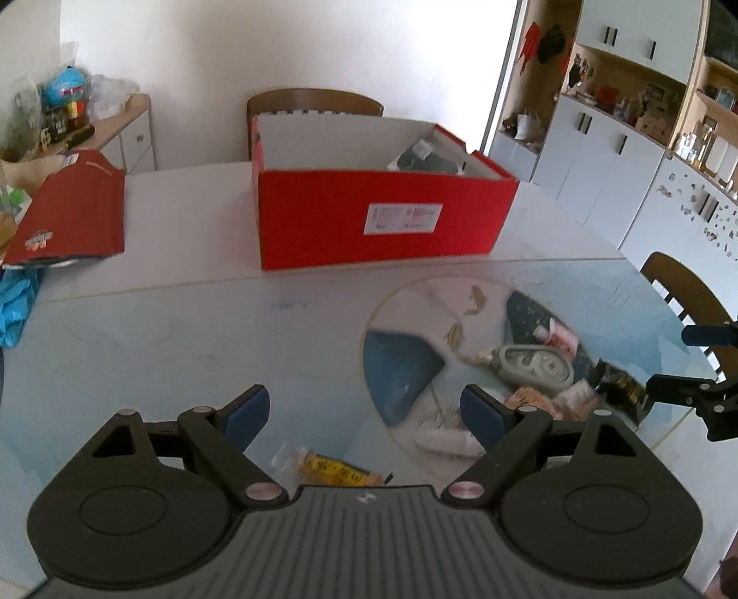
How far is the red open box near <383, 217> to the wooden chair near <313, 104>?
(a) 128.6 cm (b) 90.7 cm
b
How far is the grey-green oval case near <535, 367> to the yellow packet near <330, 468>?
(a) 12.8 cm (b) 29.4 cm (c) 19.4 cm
c
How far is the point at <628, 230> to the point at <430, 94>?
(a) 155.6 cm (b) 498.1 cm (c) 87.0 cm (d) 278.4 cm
a
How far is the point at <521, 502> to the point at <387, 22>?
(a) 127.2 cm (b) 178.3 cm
a
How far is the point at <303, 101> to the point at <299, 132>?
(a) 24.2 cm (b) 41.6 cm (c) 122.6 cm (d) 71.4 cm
d
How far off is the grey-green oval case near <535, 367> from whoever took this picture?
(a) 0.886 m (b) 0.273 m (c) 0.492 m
b
